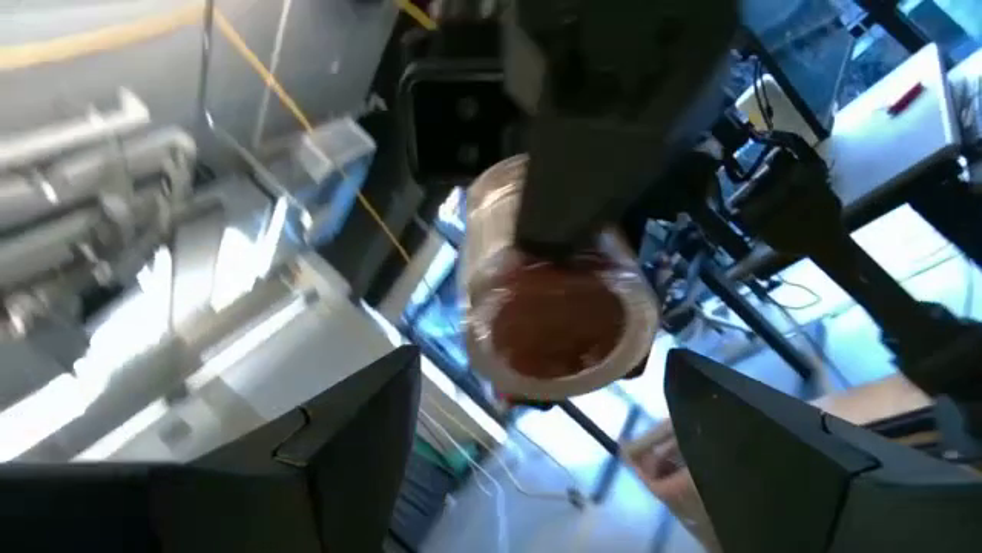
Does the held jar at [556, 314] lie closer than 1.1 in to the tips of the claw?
yes
